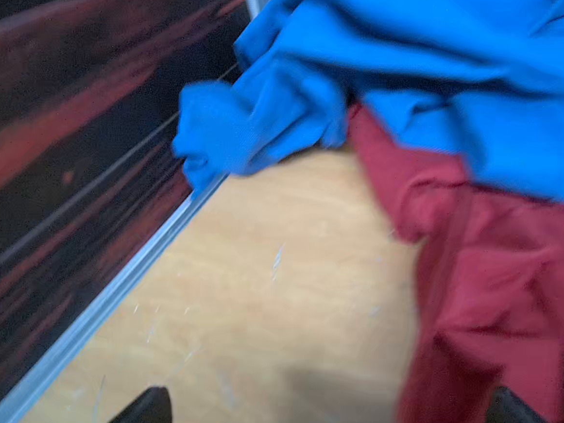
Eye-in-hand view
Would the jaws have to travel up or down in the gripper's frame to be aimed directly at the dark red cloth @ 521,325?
Move the gripper down.

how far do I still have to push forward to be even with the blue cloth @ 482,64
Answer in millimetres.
141 mm from the fingertips.

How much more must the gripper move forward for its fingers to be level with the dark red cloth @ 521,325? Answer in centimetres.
Still 5.5 cm.

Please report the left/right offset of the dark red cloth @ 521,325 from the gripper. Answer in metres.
Close to 0.101 m right.

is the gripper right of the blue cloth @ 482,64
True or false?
False.

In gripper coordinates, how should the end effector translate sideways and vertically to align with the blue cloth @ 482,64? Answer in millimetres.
Move the gripper 99 mm right and 76 mm up.

